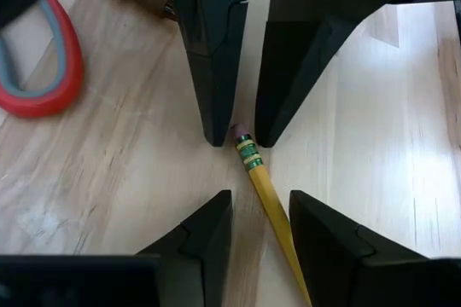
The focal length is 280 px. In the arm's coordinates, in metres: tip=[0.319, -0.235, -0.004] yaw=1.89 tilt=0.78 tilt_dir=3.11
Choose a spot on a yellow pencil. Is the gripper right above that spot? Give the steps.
Yellow pencil: at (262, 187)
Spot straight below the gripper: (257, 207)
Error right in the image ≈ 0.001 m
Error up in the image ≈ 0.007 m
Image right, in the arm's axes = (cos(yaw), sin(yaw)) = (cos(1.89), sin(1.89)) = (-0.314, 0.949)
Image up, in the arm's axes = (-sin(yaw), cos(yaw)) = (-0.949, -0.314)
Move = error right × image right + error up × image up = 0.001 × (-0.314, 0.949) + 0.007 × (-0.949, -0.314) = (-0.007, -0.001) m
New position = tip + move = (0.319, -0.235) + (-0.007, -0.001) = (0.312, -0.236) m
Distance to move = √((-0.007)² + (-0.001)²) = 0.007 m
Lined up (within 0.02 m)? 0.007 < 0.02, so yes
